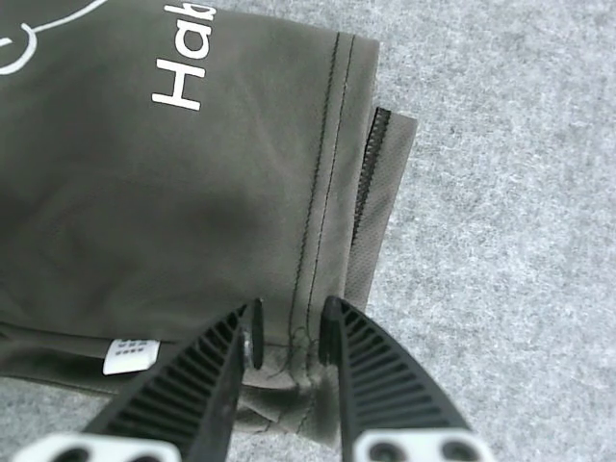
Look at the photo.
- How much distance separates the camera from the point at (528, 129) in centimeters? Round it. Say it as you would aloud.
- Twenty centimetres
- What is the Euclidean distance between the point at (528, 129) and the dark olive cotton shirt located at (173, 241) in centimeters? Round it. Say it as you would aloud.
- Sixteen centimetres
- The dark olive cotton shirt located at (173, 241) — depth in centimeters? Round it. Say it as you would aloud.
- Sixteen centimetres
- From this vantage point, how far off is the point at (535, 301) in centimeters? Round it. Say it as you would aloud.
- Nineteen centimetres
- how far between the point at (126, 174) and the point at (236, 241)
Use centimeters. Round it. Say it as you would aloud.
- Five centimetres
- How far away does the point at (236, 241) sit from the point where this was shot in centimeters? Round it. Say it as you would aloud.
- Sixteen centimetres
